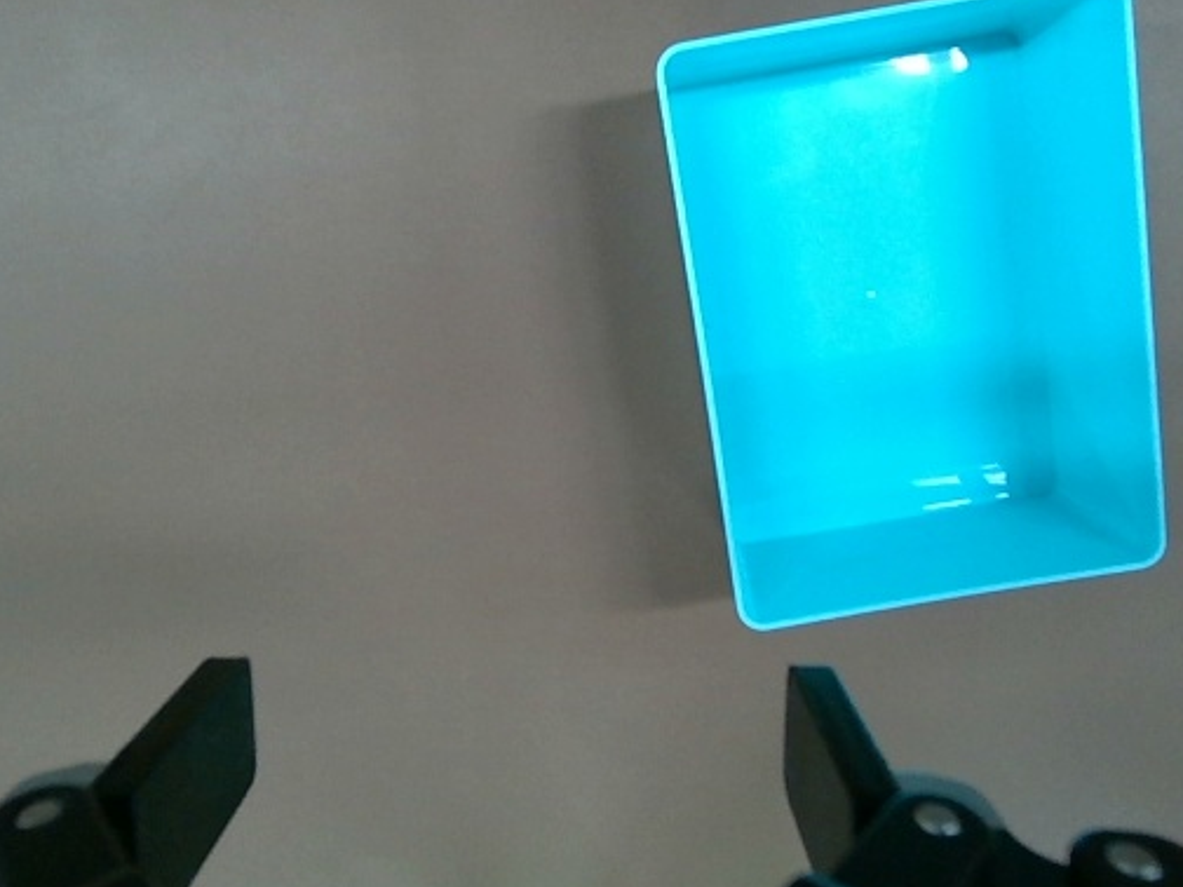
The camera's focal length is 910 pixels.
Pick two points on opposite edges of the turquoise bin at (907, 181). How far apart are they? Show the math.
Real size: about 25.1 cm
Edge pixels: (698, 335), (1146, 268)
Size in the image = sqrt((1146 - 698)^2 + (335 - 268)^2) = 453 px
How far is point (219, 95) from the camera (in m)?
0.559
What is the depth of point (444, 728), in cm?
62.8
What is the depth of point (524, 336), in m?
0.584
